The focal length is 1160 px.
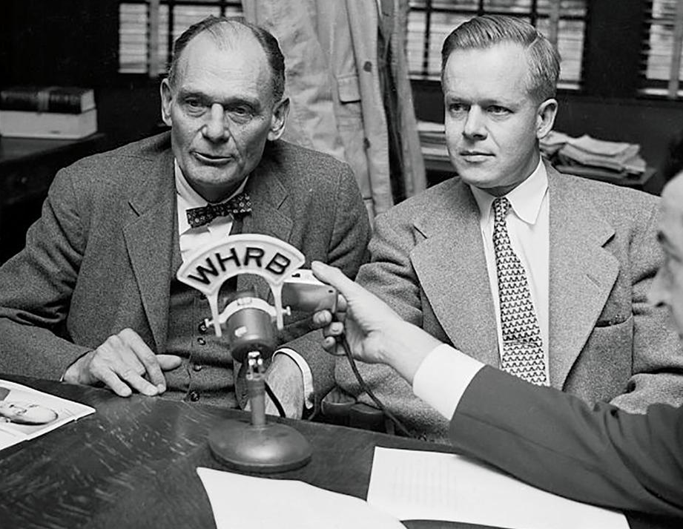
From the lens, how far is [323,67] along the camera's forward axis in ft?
9.87

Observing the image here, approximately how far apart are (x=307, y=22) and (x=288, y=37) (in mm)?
69

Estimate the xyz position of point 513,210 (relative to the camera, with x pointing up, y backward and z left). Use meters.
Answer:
(0.10, -2.13, -0.32)

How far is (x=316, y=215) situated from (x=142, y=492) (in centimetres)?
102

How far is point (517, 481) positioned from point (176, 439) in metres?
0.46

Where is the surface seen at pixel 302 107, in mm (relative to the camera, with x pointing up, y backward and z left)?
(401, -2966, 101)

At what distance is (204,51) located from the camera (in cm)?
215

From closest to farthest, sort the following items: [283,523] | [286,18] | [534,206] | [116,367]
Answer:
[283,523]
[116,367]
[534,206]
[286,18]

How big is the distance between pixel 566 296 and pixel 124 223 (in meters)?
0.83

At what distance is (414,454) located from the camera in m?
1.55

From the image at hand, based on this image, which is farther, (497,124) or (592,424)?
(497,124)

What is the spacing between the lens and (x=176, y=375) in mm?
2151

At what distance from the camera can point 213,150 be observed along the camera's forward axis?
2.15 metres

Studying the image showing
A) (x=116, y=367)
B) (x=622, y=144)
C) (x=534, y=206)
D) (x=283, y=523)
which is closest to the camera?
(x=283, y=523)

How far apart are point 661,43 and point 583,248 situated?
312 cm

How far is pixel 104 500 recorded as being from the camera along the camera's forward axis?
4.45 feet

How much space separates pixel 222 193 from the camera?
2.25 m

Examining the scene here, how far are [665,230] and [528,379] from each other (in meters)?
0.86

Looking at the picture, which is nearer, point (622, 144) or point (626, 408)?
point (626, 408)

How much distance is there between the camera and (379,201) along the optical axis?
10.5 feet

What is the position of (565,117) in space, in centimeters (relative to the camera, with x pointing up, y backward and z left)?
(63, -496, -95)

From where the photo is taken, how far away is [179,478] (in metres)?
1.42

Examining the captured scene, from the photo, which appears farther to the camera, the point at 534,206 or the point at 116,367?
the point at 534,206
